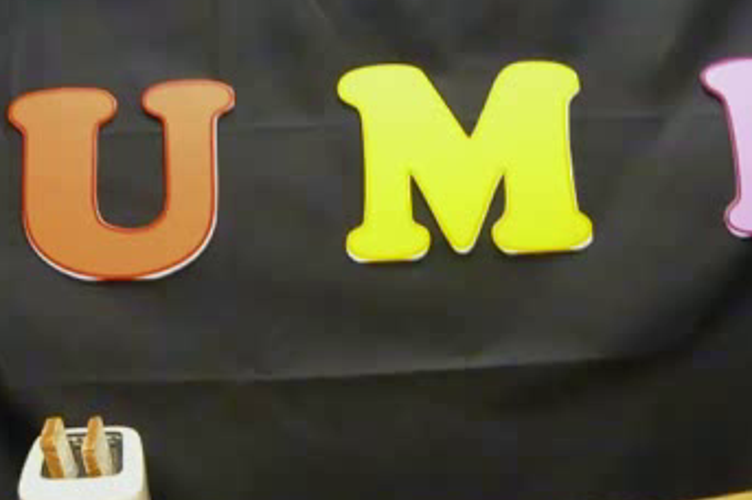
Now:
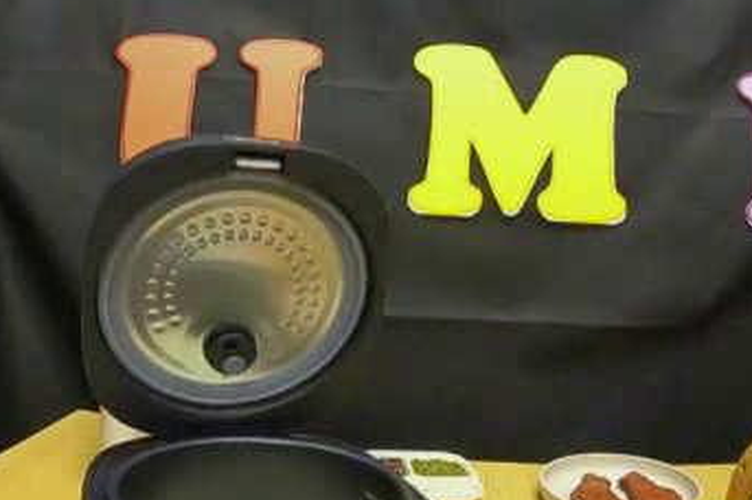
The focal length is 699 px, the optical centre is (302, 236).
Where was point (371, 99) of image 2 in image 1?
[294, 137]
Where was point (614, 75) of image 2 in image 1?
[564, 81]
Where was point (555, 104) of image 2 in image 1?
[501, 120]
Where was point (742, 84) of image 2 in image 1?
[706, 76]
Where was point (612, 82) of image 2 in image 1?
[563, 88]
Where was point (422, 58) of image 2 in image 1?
[346, 84]
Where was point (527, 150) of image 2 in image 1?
[474, 175]
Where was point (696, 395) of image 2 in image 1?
[684, 425]
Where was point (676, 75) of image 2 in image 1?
[632, 73]
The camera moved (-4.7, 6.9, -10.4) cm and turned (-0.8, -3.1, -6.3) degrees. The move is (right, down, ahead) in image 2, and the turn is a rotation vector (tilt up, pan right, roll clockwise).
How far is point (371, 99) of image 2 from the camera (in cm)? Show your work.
Same point in image 1: (294, 137)
Lens distortion: too large to triangulate
Depth: about 96.7 cm
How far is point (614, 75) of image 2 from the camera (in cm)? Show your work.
Same point in image 1: (564, 81)
Lens distortion: too large to triangulate
Depth: about 92.6 cm
